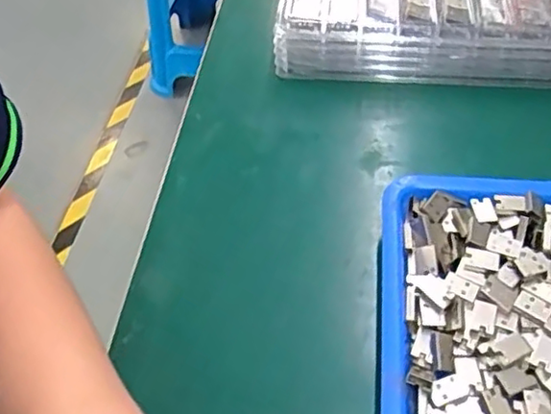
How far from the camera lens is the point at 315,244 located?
395mm

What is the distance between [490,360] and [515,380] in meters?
0.015

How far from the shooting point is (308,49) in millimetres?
490

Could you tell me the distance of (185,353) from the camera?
0.353 metres

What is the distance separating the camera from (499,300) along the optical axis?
1.118 ft

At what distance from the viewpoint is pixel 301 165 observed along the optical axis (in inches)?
17.44

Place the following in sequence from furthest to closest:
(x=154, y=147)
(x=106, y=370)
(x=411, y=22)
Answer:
(x=154, y=147)
(x=411, y=22)
(x=106, y=370)

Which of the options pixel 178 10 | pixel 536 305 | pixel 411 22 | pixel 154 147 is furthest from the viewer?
pixel 178 10

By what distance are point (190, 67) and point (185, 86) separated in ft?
0.213

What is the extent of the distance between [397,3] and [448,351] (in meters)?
0.276

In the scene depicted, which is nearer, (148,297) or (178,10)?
(148,297)

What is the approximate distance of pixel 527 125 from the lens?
0.459 meters

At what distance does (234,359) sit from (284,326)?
3.3cm

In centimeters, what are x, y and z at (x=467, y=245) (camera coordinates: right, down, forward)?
(10.8, 2.1, 35.9)

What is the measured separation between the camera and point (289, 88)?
1.628 ft

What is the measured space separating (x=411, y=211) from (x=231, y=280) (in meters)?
0.113

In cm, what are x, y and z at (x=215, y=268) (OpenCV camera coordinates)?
(-3.5, 3.6, 38.6)

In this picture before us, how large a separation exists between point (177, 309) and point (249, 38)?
0.917ft

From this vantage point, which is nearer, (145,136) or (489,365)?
(489,365)

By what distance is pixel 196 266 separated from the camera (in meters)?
0.386

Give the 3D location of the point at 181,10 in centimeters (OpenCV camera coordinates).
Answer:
(-28.3, -59.4, 189.6)

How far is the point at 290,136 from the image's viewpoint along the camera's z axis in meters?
0.459
